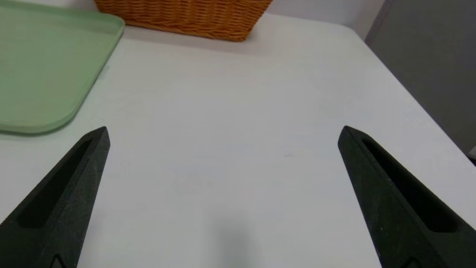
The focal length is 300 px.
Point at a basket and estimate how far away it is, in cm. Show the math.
Position in the image: (214, 9)
Edge pixels: (99, 10), (264, 10)
Apparent size = 264 - 99 = 165 px
Real size ~ 23.7 cm
Depth = focal length * real size / apparent size = 300 * 23.7 / 165 = 43.1 cm
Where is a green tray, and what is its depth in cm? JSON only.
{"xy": [1, 59], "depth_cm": 32.9}
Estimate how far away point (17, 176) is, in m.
0.222
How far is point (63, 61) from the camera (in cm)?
34.4
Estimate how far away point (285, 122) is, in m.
0.316
